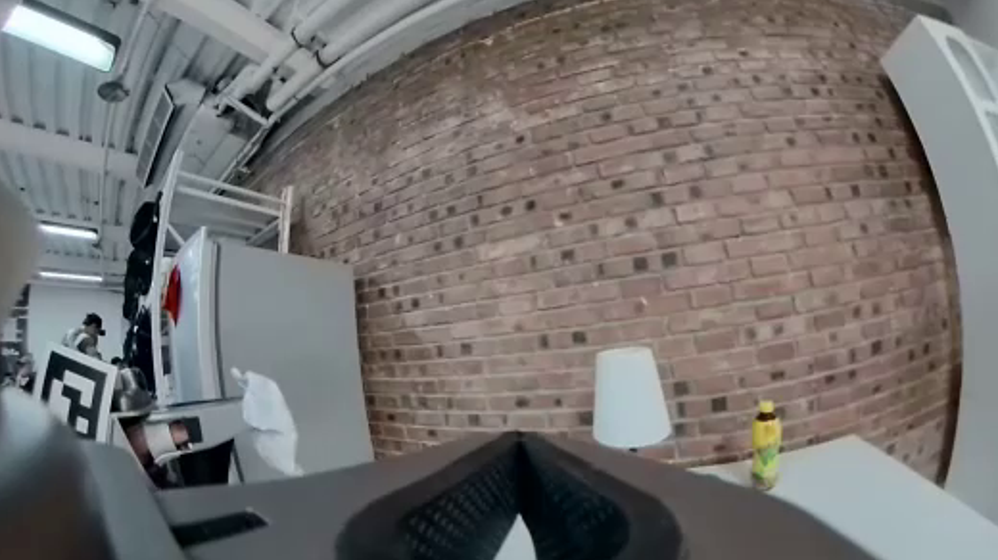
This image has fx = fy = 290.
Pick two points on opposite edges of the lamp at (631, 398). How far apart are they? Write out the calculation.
True size ≈ 13.0 cm
Endpoints: (595, 398), (663, 398)
Size in pixels = 663 - 595 = 68 px
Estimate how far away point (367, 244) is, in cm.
107.6
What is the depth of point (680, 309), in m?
0.725
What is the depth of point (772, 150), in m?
0.665
